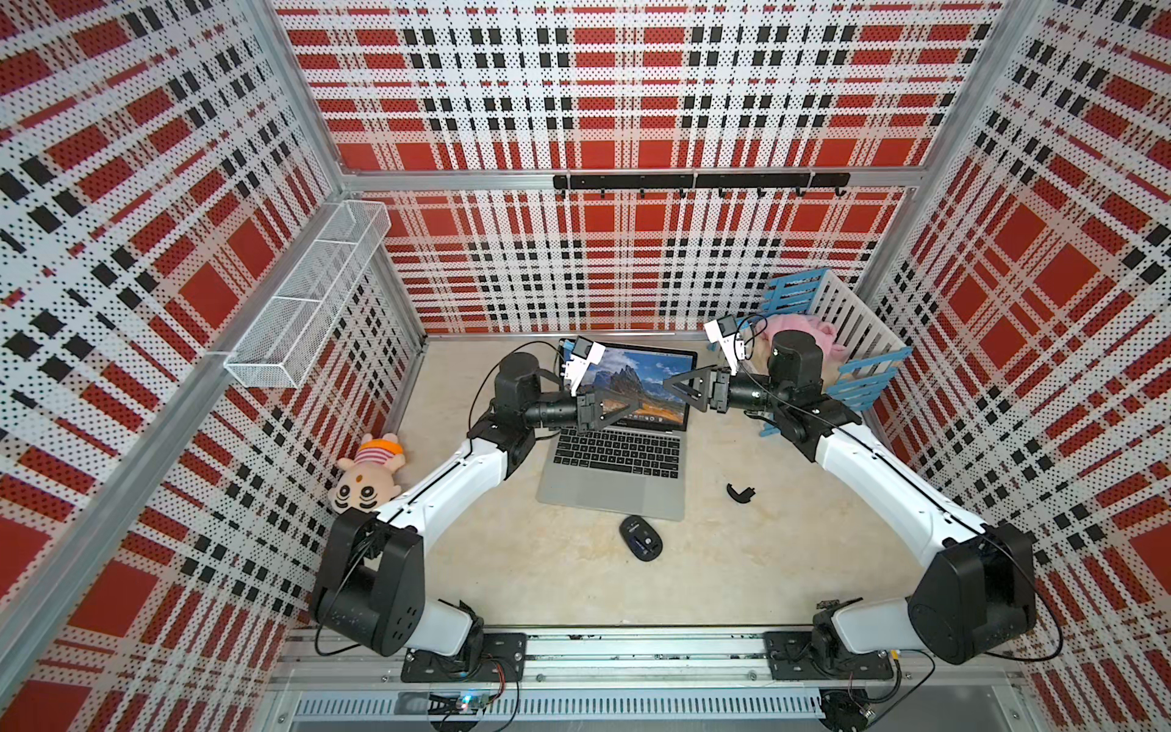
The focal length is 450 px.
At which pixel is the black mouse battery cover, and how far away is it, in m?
(744, 496), 0.937 m
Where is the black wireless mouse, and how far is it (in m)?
(642, 538), 0.852 m
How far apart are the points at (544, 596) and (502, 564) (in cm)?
10.1
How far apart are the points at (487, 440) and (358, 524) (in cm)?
19.7
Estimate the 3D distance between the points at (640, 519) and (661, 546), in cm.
6.9
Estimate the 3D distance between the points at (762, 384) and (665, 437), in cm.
39.1
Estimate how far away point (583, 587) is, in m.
0.827
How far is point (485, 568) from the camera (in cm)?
85.3
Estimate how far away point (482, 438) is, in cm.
61.3
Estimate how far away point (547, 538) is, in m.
0.884
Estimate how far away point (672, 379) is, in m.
0.693
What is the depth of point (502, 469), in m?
0.599
